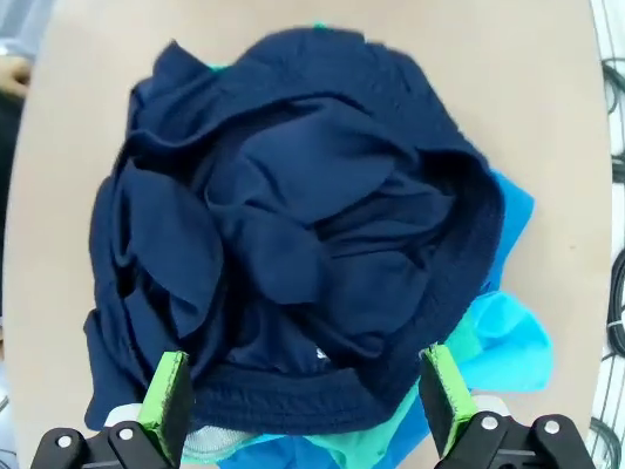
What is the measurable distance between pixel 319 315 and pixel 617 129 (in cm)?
54.6

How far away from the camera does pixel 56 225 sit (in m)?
0.345

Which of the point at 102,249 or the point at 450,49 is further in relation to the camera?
the point at 450,49

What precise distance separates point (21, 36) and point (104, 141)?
1.344 m

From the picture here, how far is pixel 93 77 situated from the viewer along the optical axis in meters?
0.353

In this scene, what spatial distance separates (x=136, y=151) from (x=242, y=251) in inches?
4.28

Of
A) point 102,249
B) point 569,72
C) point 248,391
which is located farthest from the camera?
point 569,72

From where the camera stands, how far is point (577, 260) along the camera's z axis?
0.341 metres

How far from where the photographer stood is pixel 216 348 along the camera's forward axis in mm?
206

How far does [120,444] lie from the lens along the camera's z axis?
0.275 feet

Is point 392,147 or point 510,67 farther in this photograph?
point 510,67

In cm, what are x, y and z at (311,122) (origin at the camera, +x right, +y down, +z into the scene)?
(-0.1, -5.7, 21.2)

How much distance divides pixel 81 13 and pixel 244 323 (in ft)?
1.231

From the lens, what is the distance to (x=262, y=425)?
0.681ft

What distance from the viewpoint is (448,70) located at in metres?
0.350

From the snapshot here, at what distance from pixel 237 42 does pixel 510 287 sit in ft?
1.064

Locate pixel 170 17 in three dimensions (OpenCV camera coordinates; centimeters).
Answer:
(-13.7, -20.7, 35.5)

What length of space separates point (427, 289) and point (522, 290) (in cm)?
15.4

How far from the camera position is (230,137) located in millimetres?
234

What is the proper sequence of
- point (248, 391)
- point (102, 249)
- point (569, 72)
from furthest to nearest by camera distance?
point (569, 72) → point (102, 249) → point (248, 391)

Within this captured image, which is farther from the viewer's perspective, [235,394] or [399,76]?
[399,76]

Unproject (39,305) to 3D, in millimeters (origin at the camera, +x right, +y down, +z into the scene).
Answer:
(-259, 66, 342)

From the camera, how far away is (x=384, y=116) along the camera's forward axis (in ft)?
0.745
